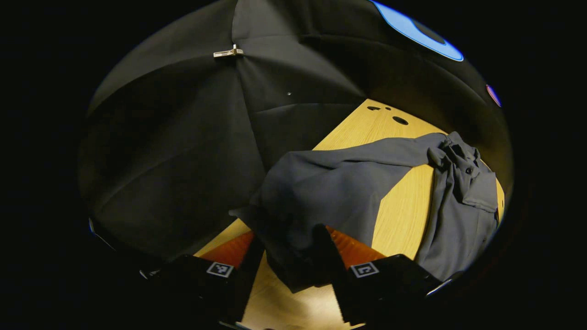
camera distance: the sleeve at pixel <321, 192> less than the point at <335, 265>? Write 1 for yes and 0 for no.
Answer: 0
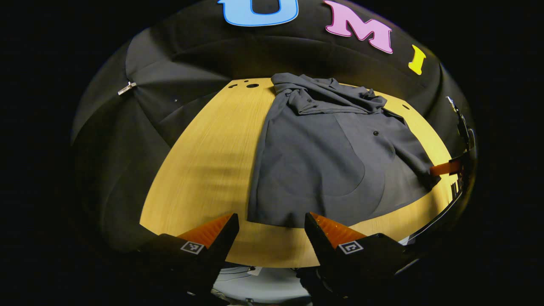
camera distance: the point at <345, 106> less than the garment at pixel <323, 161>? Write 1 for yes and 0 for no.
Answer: 0
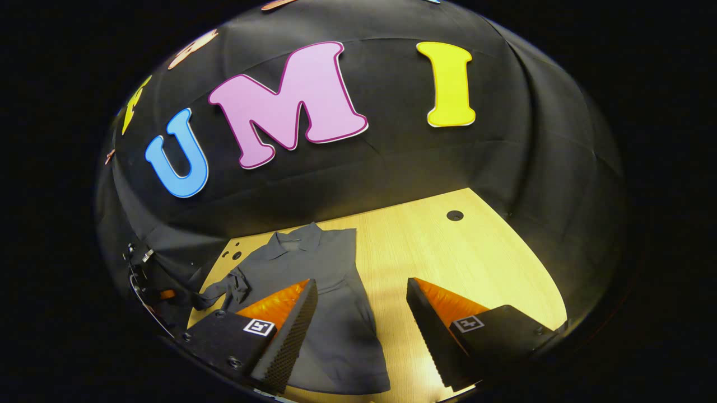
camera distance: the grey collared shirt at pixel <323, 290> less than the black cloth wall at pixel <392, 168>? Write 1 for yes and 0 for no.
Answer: 1
